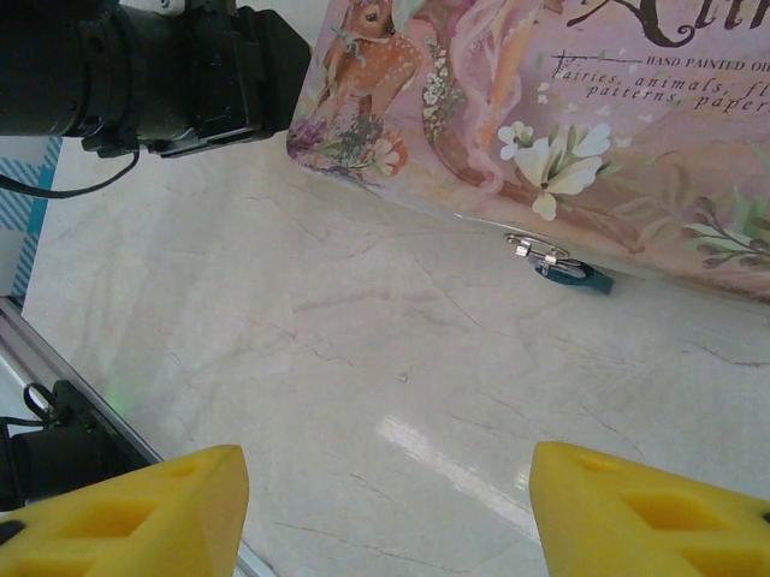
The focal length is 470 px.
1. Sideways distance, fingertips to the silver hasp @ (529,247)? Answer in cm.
5.0 centimetres to the right
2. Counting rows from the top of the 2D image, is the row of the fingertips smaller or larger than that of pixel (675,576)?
smaller
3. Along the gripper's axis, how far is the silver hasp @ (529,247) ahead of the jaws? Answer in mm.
86 millimetres
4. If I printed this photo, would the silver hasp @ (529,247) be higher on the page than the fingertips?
yes
